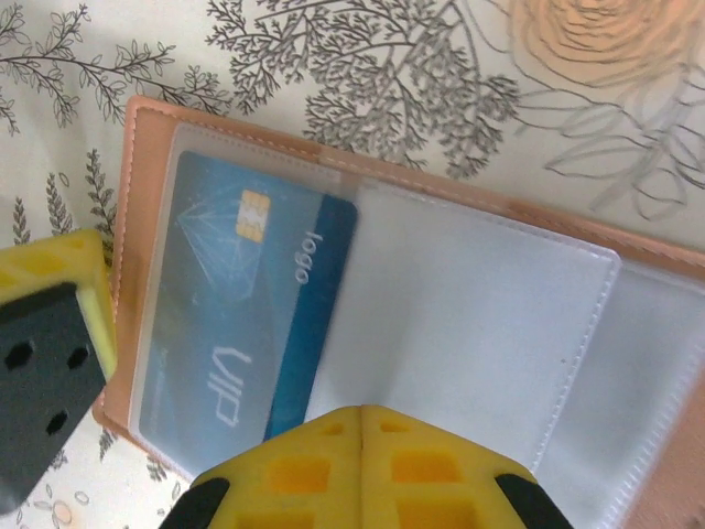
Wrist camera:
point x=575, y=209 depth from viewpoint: 90 millimeters
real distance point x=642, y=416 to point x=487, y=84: 78 millimeters
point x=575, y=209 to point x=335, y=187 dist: 53 millimeters
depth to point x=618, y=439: 93 millimeters
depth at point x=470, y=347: 97 millimeters
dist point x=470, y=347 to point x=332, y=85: 70 millimeters
